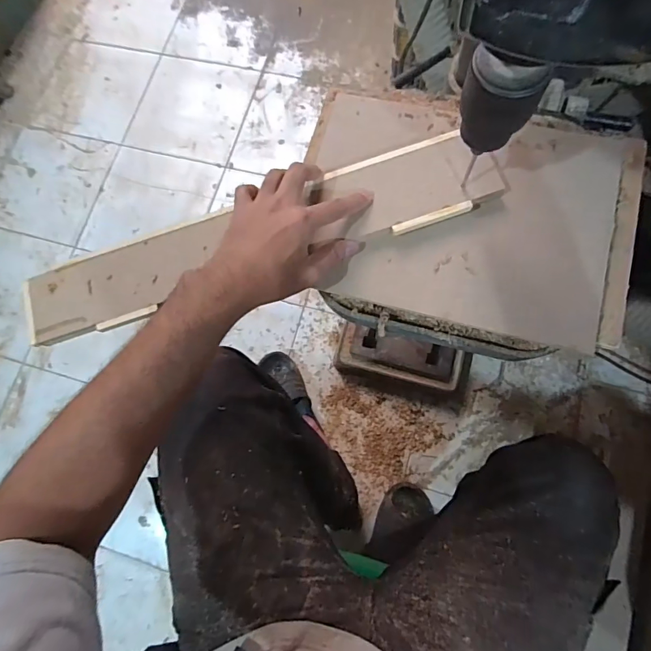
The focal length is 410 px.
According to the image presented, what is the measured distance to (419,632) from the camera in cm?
41.0

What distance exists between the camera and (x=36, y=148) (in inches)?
43.22

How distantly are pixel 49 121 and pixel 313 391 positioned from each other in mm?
1050

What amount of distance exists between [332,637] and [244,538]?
0.125 m

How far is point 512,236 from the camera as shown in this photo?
367mm

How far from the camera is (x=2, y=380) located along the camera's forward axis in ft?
3.102

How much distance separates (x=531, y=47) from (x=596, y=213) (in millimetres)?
297

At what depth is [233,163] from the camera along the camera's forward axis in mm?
1045

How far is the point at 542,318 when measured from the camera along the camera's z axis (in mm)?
352

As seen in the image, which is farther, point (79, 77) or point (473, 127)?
point (79, 77)

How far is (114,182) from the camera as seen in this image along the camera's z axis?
1068 millimetres

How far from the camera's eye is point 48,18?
124.1 cm

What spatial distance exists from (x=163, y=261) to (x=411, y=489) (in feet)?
2.072

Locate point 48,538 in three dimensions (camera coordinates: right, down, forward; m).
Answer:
(-0.183, 0.141, 0.271)

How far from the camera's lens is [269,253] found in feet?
1.051

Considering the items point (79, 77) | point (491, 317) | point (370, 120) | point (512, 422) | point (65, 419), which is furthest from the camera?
point (79, 77)

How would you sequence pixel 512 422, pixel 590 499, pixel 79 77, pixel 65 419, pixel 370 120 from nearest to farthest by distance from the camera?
pixel 65 419 < pixel 370 120 < pixel 590 499 < pixel 512 422 < pixel 79 77

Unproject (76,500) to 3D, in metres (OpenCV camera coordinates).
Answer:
(-0.168, 0.118, 0.277)

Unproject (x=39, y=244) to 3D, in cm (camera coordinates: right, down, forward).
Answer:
(-72.4, -20.5, 104.2)

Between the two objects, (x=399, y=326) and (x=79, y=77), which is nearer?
(x=399, y=326)

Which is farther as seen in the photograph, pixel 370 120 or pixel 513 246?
pixel 370 120

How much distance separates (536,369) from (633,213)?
53.1cm

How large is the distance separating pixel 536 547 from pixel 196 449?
0.384 m
